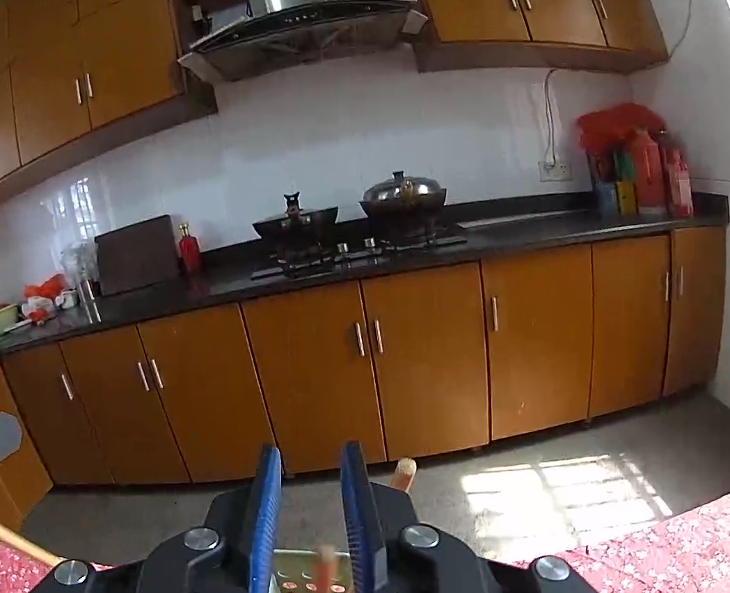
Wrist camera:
Pick the farther one: the surface at [113, 454] or the surface at [506, 152].
[A] the surface at [506, 152]
[B] the surface at [113, 454]
A
Range to the surface at [588, 62]?
[A] 2.83 m
[B] 1.57 m
[C] 0.87 m
[D] 0.48 m
B
camera to the surface at [485, 386] distance pls
[A] 3.08 m
[B] 1.42 m
B
What's the distance from my viewpoint to the surface at [305, 44]?
[A] 1.44 m
[B] 2.39 m
A
Judging from the image, how far is the surface at [305, 44] from the surface at [113, 454]?
[A] 2.93 m
[B] 1.79 m
B
How far apart, point to point, are the surface at [502, 182] and the surface at [132, 211]?
[A] 1.17 m
[B] 0.81 m
[C] 2.44 m
[D] 1.69 m
D
